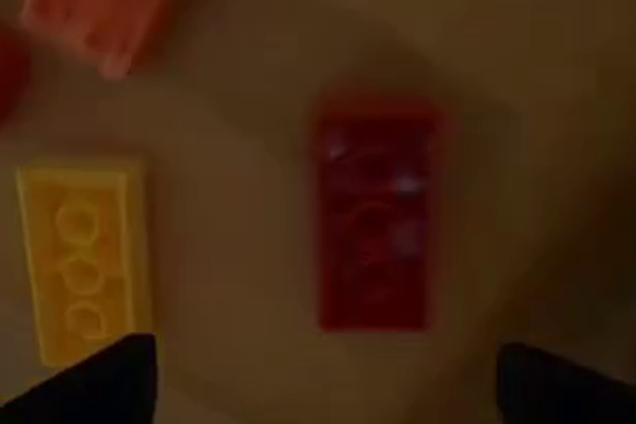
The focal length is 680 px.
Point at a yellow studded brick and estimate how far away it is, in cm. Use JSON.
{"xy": [84, 258], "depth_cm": 20.0}
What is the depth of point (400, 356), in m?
0.22
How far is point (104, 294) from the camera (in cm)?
20.3
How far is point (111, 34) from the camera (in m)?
0.18
